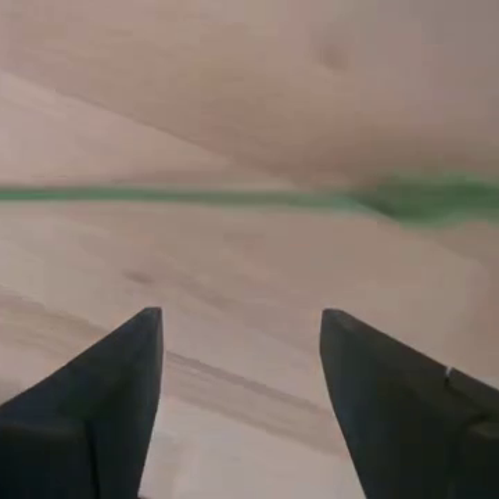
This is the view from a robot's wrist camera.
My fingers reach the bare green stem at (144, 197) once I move 33 mm to the left, 8 mm up and 93 mm forward.
